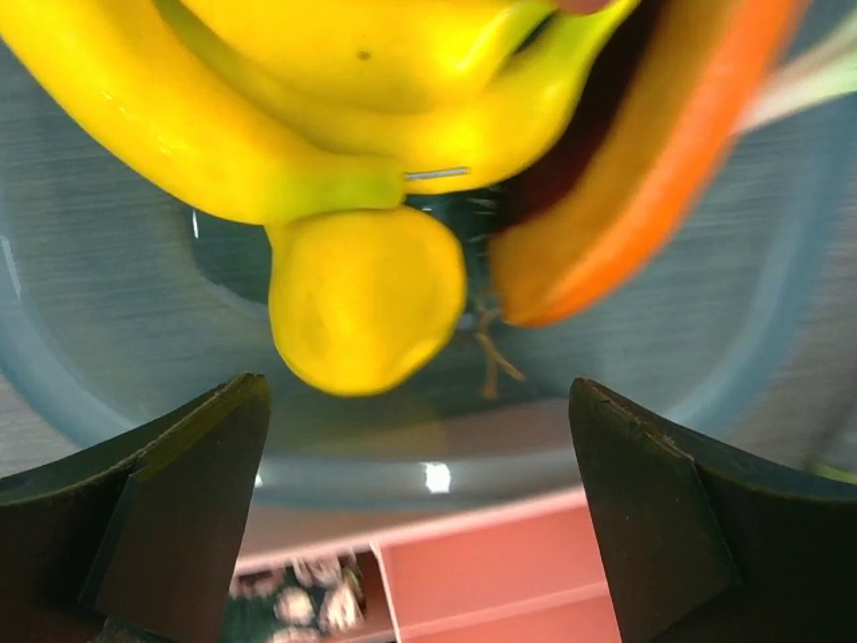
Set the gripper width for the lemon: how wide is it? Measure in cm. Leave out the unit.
6.5
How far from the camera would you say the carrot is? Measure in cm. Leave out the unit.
15.2
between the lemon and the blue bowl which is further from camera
blue bowl
